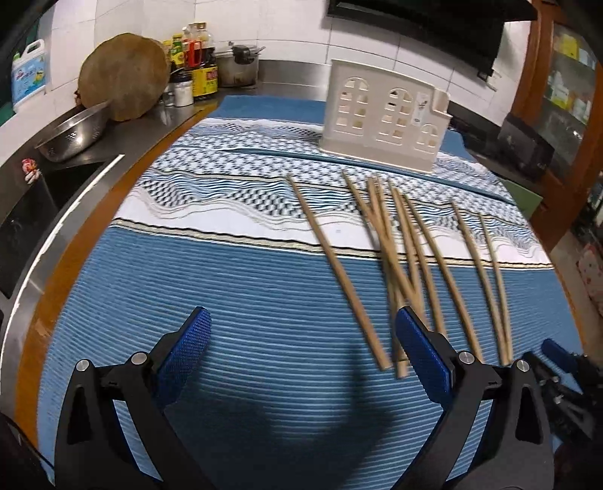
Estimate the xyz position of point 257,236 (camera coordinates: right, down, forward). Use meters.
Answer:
(-0.042, -0.007, 0.206)

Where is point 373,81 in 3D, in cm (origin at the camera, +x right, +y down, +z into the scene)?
(8.9, -21.0, 23.9)

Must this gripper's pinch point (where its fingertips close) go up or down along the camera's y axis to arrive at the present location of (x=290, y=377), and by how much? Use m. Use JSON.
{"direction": "down", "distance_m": 0.050}

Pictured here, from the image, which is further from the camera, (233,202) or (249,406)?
(233,202)

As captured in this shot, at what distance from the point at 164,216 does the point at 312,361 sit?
7.81 inches

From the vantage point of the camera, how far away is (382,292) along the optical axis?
180mm

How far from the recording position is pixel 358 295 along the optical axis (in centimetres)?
17.6

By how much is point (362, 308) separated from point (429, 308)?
2.53 inches

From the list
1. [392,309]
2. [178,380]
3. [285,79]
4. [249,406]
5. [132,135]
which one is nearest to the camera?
[178,380]

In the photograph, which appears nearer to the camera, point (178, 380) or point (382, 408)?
point (178, 380)

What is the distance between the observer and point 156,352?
0.221ft

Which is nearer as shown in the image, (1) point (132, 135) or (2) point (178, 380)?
(2) point (178, 380)

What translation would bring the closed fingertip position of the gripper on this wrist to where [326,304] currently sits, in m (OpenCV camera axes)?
(0.017, 0.010, 0.038)

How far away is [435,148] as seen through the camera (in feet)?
0.979

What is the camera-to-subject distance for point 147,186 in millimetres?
234

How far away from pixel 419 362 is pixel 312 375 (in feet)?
0.249

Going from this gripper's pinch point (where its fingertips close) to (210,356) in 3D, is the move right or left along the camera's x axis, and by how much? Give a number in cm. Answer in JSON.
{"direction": "left", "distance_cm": 6.2}

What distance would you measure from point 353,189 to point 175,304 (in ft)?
0.727

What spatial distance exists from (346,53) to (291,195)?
1.003 meters

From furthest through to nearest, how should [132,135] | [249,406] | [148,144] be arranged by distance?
[132,135] > [148,144] > [249,406]

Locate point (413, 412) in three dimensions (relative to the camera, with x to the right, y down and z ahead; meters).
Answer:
(0.074, 0.115, 0.114)

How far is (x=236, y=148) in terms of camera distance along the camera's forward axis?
30.7 cm

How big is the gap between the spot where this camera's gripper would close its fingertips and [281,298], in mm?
41

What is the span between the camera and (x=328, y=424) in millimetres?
110

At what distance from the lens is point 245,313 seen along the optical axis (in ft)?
0.512

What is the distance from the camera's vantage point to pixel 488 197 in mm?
333

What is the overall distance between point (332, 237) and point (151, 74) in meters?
0.672
